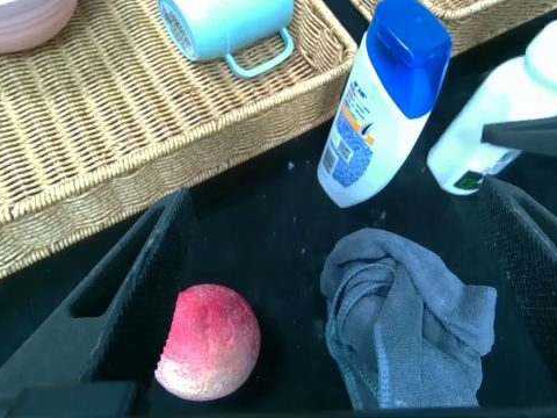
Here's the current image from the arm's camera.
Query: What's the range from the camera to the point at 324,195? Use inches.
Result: 12.6 inches
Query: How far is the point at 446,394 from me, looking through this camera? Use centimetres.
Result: 20.4 centimetres
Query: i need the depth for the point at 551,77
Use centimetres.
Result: 21.1 centimetres
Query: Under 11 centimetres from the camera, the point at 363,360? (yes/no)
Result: No
